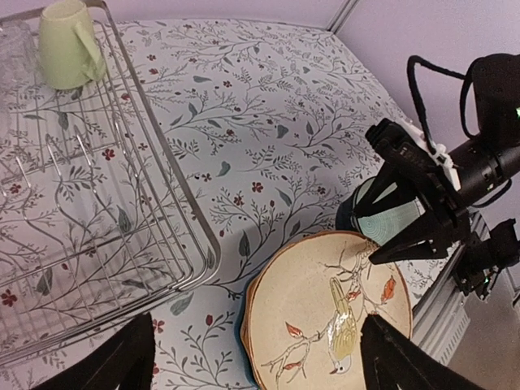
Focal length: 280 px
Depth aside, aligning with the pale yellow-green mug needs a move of twenty-three centimetres left and twelve centimetres up.
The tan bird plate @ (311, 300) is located eighteen centimetres from the end effector's fingertips.
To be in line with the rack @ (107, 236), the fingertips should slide sixteen centimetres left.
